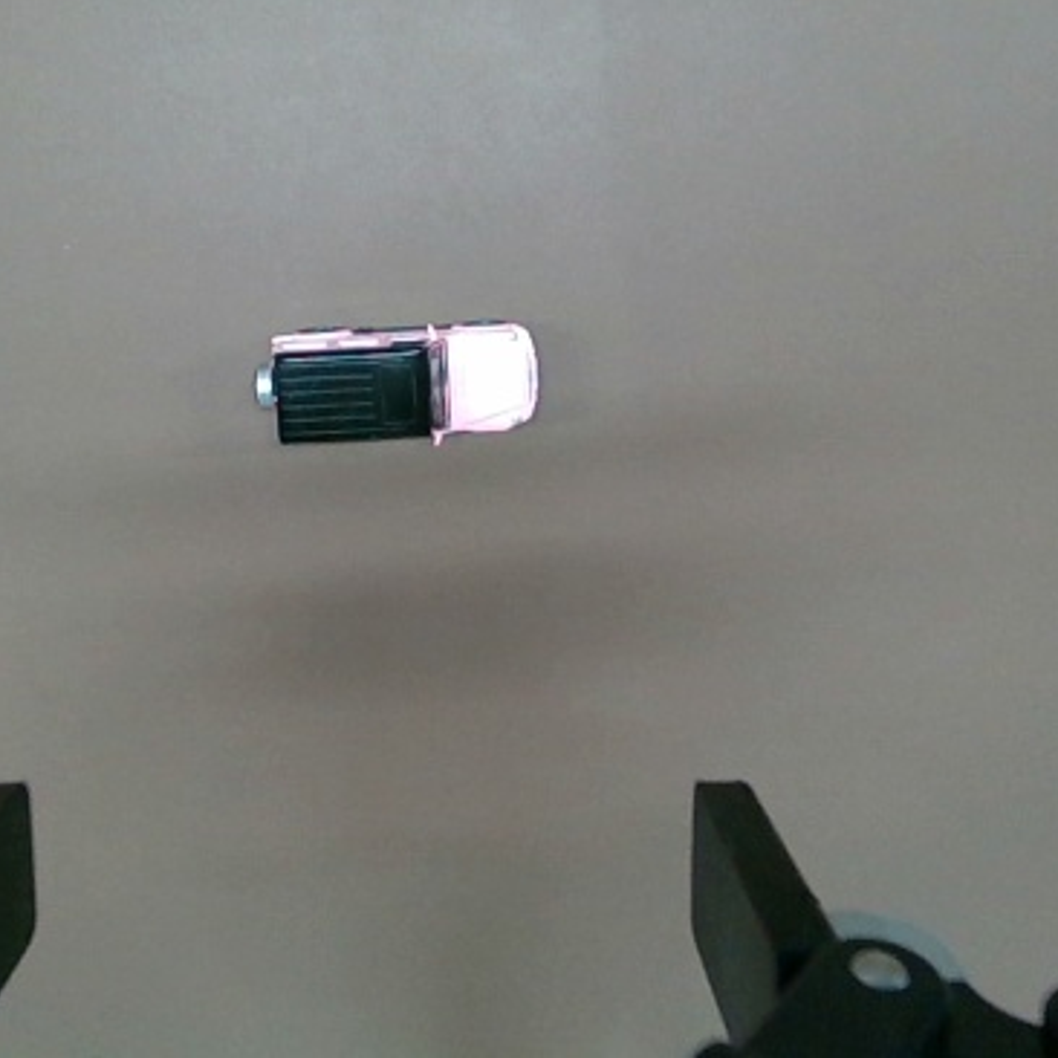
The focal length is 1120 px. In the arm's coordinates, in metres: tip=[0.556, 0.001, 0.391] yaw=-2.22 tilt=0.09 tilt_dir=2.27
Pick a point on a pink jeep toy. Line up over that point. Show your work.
Pink jeep toy: at (397, 383)
Going straight down, the gripper lands at: (429, 379)
Gap right in the picture ≈ -0.015 m
Gap up in the picture ≈ -0.001 m
Picture right, in the arm's axes = (cos(yaw), sin(yaw)) = (cos(-2.22), sin(-2.22)) = (-0.605, -0.797)
Picture up, in the arm's axes = (-sin(yaw), cos(yaw)) = (0.797, -0.605)
Move = gap right × picture right + gap up × picture up = -0.015 × (-0.605, -0.797) + (-0.001) × (0.797, -0.605) = (0.008, 0.013) m
Target = tip + move = (0.556, 0.001) + (0.008, 0.013) = (0.564, 0.014) m
Length of the move = √(0.008² + 0.013²) = 0.015 m
Already lined up (within 0.02 m)? 0.015 < 0.02, so yes
